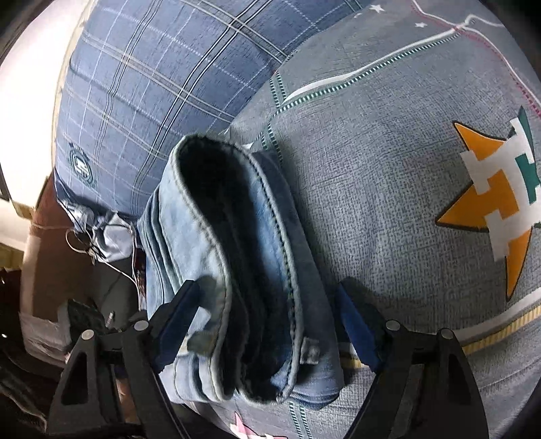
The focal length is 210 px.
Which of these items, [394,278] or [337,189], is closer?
[394,278]

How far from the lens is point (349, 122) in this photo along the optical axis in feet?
0.432

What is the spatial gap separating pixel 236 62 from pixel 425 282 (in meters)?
0.353

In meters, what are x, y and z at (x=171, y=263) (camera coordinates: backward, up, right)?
(-0.136, -0.026, -0.067)

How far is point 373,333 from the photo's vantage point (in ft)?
0.226

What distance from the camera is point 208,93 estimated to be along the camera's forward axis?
0.292 meters

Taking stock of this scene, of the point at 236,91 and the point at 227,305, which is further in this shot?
the point at 236,91

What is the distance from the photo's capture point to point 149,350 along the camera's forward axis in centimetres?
6.3

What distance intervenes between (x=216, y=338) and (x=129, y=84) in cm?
43.6

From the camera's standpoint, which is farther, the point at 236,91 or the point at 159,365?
the point at 236,91

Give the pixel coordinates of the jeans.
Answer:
(237,243)

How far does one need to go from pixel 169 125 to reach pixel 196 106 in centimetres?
7.1

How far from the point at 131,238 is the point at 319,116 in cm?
61.6

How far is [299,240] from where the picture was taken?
0.119 m

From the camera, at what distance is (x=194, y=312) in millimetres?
105

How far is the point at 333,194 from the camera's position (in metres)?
0.131

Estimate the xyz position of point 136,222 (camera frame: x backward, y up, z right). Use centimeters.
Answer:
(-57.9, 1.6, -41.8)

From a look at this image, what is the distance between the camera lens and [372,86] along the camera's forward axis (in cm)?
12.2
